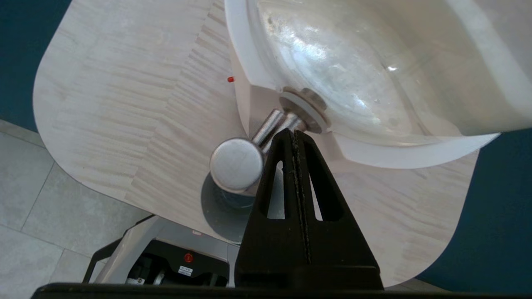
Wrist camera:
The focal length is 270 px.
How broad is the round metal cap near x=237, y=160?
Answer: 2.1 centimetres.
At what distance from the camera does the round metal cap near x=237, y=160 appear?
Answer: 10.8 centimetres.
